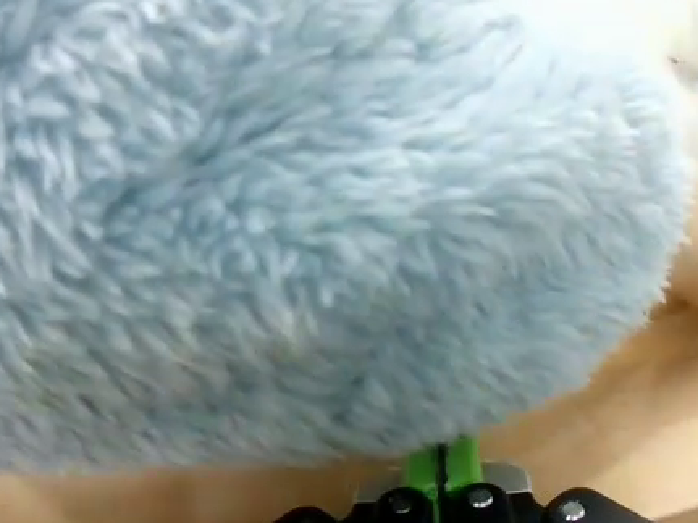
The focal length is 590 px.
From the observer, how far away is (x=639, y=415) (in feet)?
0.550

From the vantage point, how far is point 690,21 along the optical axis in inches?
21.50

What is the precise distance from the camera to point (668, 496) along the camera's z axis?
5.45 inches

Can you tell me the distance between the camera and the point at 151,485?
0.508ft

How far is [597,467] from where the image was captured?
0.499ft

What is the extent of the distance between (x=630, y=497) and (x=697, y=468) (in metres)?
0.026

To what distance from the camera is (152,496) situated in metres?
0.152

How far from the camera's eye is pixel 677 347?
0.642 ft

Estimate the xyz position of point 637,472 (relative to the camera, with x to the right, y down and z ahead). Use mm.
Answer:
(83, 62, 148)

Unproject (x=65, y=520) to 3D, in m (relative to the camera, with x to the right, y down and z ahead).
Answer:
(-0.082, 0.073, 0.143)

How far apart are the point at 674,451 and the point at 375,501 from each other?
10.5cm

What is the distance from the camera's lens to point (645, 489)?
14.2 centimetres

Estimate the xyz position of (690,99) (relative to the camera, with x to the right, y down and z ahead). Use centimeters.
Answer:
(40.6, -19.8, 60.0)

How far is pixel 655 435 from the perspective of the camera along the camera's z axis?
0.524 feet
